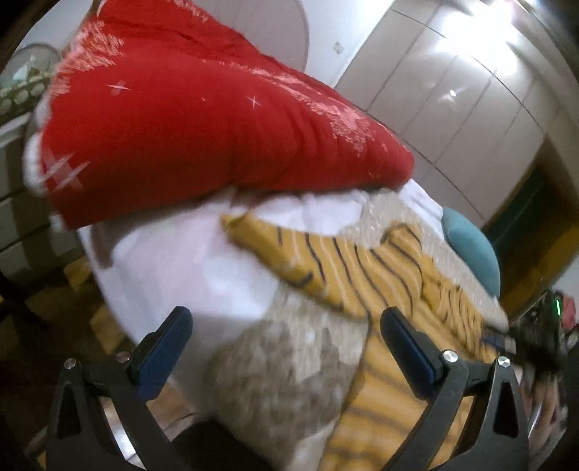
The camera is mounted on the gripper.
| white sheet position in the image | <174, 260> |
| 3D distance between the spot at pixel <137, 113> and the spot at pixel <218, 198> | 5in |
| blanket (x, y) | <282, 362> |
